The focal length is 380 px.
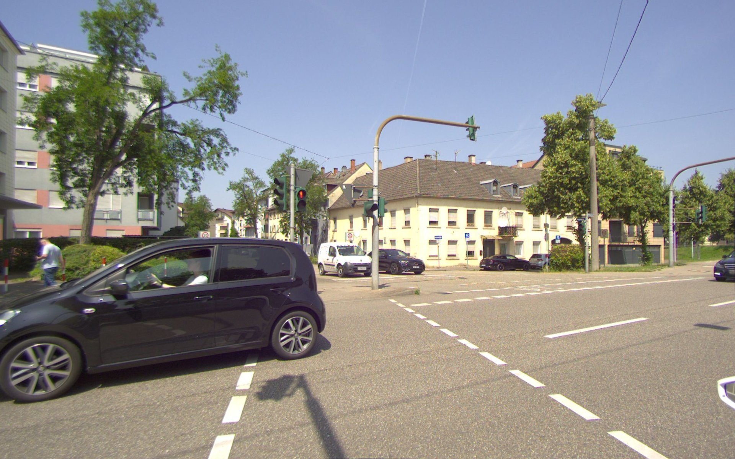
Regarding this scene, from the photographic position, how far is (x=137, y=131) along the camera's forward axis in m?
21.2

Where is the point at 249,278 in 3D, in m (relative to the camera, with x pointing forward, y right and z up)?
(4.92, -1.58, -0.58)

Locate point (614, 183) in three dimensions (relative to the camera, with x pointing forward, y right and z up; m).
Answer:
(26.40, 17.12, 3.33)

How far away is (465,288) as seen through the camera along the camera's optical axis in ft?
40.1

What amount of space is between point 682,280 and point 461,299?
34.9 feet

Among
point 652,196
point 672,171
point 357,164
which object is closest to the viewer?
point 672,171

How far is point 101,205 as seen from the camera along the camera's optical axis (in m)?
39.6

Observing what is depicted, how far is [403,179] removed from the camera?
3893 centimetres

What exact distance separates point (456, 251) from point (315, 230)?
2629cm

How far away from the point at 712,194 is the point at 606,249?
45.4 ft

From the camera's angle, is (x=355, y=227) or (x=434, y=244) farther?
(x=355, y=227)

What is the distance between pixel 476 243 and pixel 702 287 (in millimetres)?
24595

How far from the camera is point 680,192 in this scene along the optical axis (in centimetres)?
3371

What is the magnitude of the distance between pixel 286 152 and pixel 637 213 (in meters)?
36.8

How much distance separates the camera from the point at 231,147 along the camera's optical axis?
23193 mm

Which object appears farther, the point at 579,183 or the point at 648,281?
the point at 579,183

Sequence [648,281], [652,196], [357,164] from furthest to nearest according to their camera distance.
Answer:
[357,164], [652,196], [648,281]

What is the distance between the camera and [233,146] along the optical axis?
75.8ft

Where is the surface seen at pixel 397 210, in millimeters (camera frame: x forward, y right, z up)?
(36997, 2705, 2063)

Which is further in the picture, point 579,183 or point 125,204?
point 125,204

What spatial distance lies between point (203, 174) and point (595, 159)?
25676mm

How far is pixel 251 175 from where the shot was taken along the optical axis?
7255 centimetres

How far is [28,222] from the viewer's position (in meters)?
36.7
